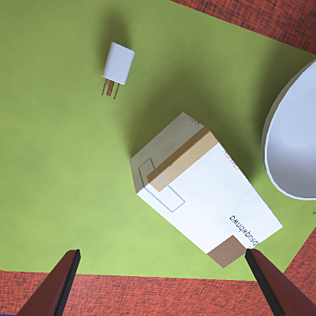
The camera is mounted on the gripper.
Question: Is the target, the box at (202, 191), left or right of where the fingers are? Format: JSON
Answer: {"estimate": "right"}

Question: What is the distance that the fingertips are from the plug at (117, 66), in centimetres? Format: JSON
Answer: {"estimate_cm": 16.6}

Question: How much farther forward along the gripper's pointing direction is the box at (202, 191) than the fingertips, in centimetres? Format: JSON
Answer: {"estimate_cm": 9.7}

